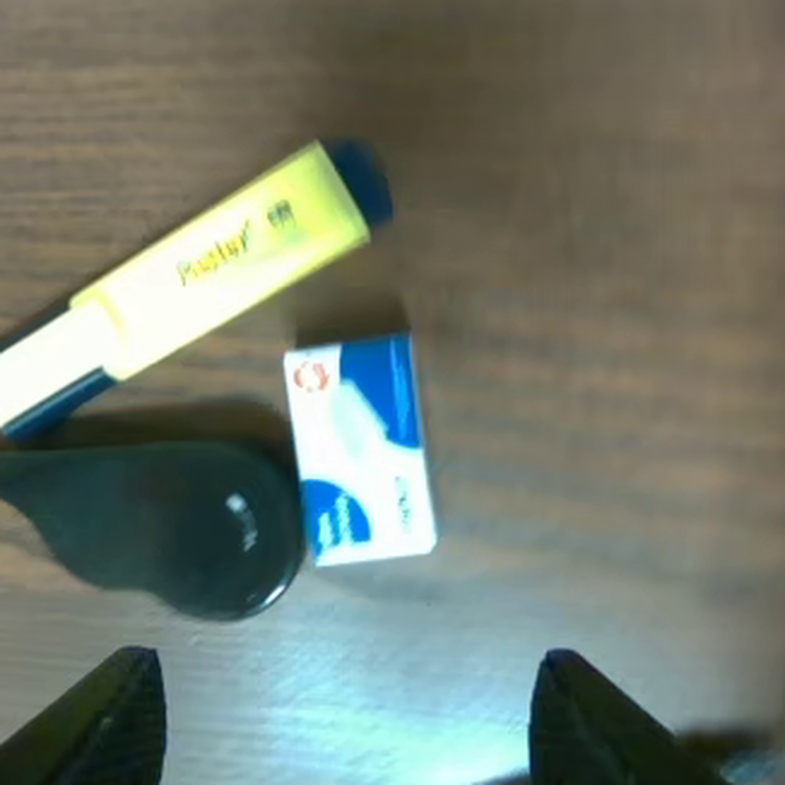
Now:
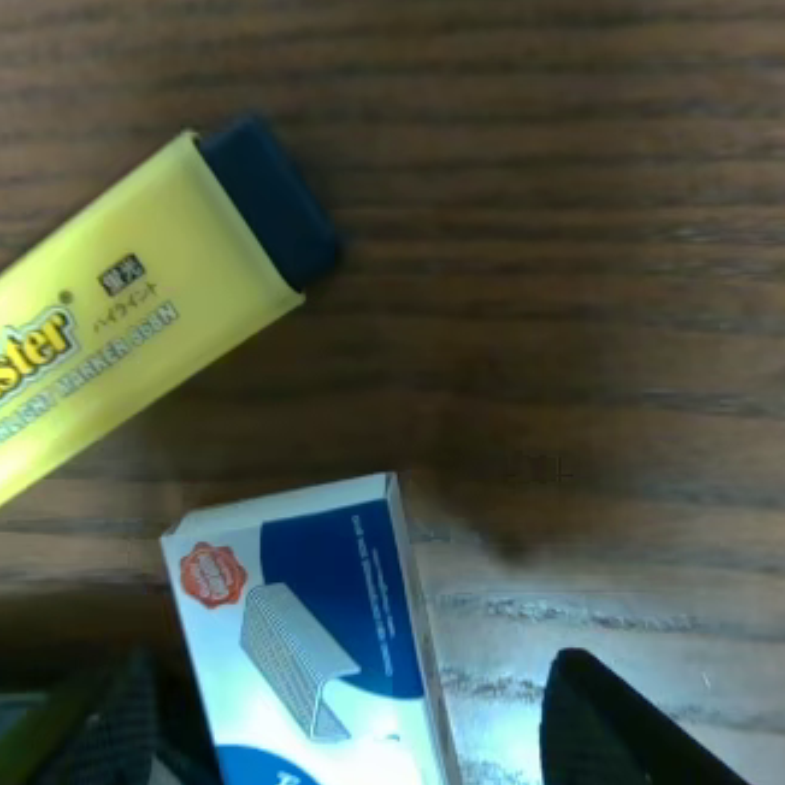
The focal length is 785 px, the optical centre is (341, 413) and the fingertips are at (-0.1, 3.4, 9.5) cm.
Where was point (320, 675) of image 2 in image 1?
[368, 431]
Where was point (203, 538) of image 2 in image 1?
[306, 358]
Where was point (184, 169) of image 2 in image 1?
[316, 159]
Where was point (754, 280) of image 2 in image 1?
[607, 244]
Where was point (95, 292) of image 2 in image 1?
[263, 222]
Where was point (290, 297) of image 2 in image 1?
[365, 235]
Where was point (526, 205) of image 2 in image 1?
[489, 198]
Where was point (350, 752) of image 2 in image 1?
[380, 477]
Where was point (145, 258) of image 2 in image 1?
[293, 206]
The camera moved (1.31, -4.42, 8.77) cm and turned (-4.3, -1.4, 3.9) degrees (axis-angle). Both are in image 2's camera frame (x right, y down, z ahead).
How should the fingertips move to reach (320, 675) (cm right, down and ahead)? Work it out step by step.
Match in image 1: (368, 431)
Lens distortion: small
With the camera's turn undone = (368, 431) rotated by (4.3, 1.4, -3.9) degrees = (386, 370)
Parallax in y = 370 - 675 = -305 px
Pixels from centre = 370 - 413 = -43 px
Depth = (focal length · move down - pixels from centre · move ahead) / parallax = (785 · (-4.42) - (-43) · 8.77) / (-305) = (-3469.7 - (-377.11)) / (-305) = -3092.59 / (-305) = 10.1 cm
Right of the camera = (x - centre x) · depth / focal length = (320 - 341) · 10.1 / 785 = -0.3 cm
Down from the camera = (y - centre y) · depth / focal length = (675 - 413) · 10.1 / 785 = 3.4 cm
From the fingertips = (right, down, depth) - fingertips = (-0.3, 3.4, 10.1) - (-0.1, 3.4, 9.5) = (-0.2, 0.0, 0.6) cm
Would the fingertips close on that exact spot? maybe
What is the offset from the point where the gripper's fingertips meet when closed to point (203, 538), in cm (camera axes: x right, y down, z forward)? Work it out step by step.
Match in image 1: (306, 358)
Lens distortion: small
With the camera's turn undone = (306, 358) rotated by (4.3, 1.4, -3.9) degrees = (319, 300)
Parallax in y = 300 - 538 = -238 px
Pixels from centre = 300 - 413 = -113 px
Depth = (focal length · move down - pixels from centre · move ahead) / parallax = (785 · (-4.42) - (-113) · 8.77) / (-238) = (-3469.7 - (-991.01)) / (-238) = -2478.69 / (-238) = 10.4 cm
Right of the camera = (x - centre x) · depth / focal length = (203 - 341) · 10.4 / 785 = -1.8 cm
Down from the camera = (y - centre y) · depth / focal length = (538 - 413) · 10.4 / 785 = 1.7 cm
From the fingertips = (right, down, depth) - fingertips = (-1.8, 1.7, 10.4) - (-0.1, 3.4, 9.5) = (-1.7, -1.7, 0.9) cm
Would the fingertips close on that exact spot? no
